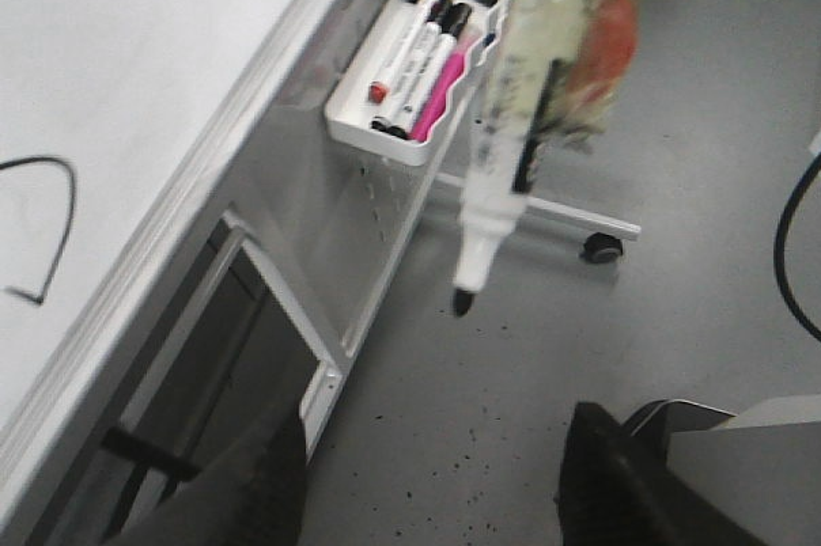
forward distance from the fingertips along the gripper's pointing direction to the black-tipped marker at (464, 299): 3.7 cm
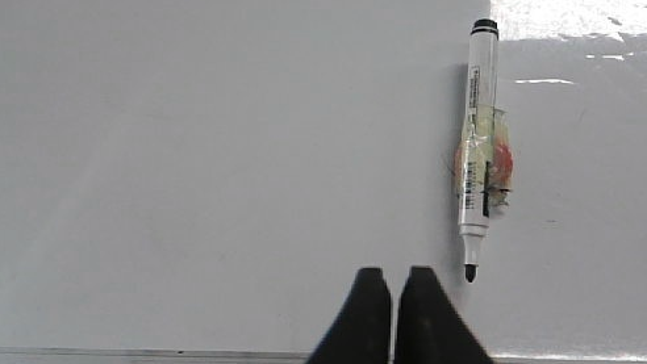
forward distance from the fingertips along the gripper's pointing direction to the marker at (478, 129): 20.8 cm
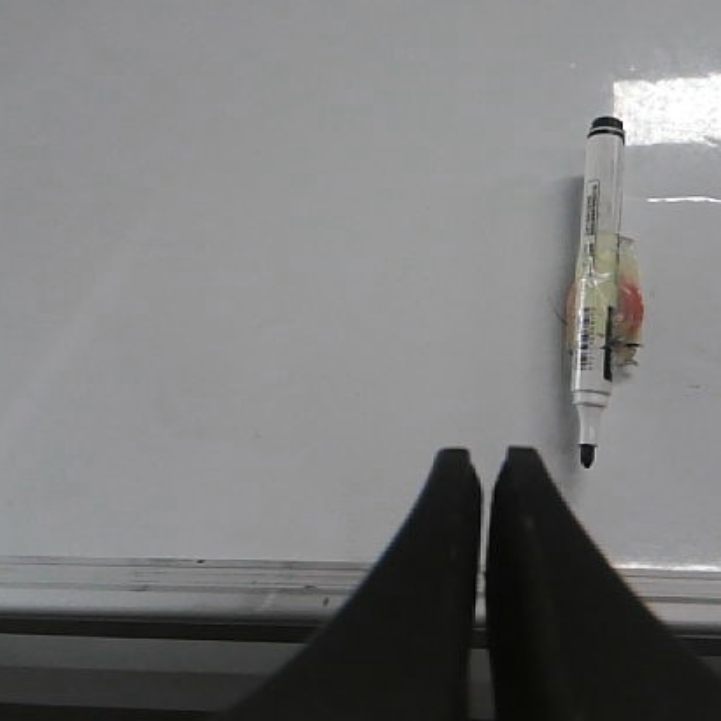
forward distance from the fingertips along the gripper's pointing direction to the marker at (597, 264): 20.8 cm
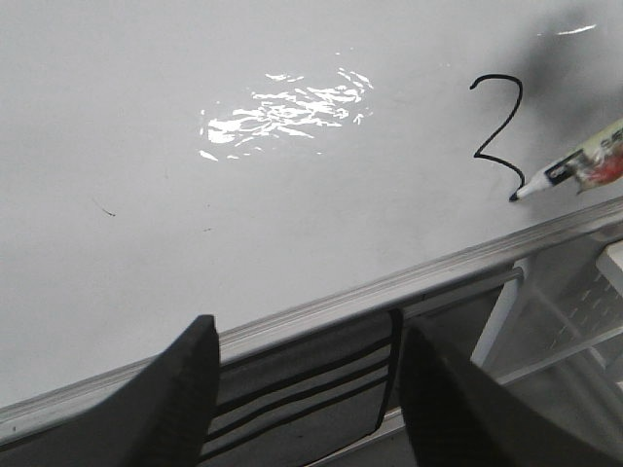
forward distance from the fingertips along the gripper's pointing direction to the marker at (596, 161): 19.2 cm
